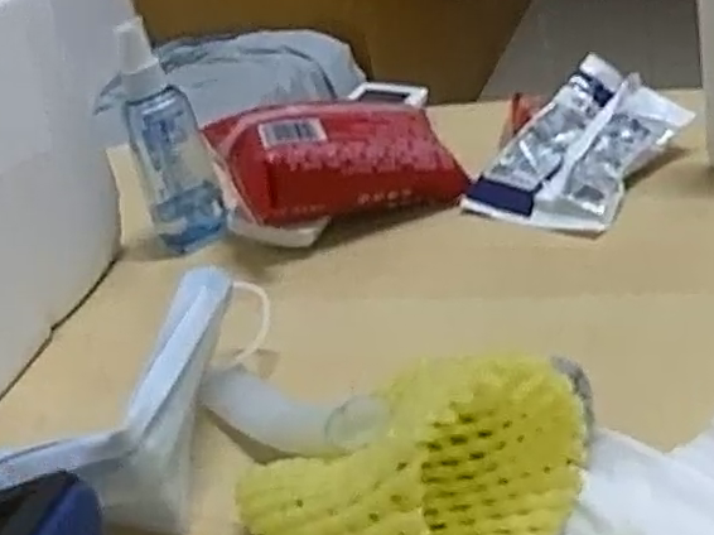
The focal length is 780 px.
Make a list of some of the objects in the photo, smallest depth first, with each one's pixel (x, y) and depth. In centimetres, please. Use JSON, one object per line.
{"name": "red wipes package", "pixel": [294, 164], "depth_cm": 35.7}
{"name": "clear blue spray bottle", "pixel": [174, 163], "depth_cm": 39.4}

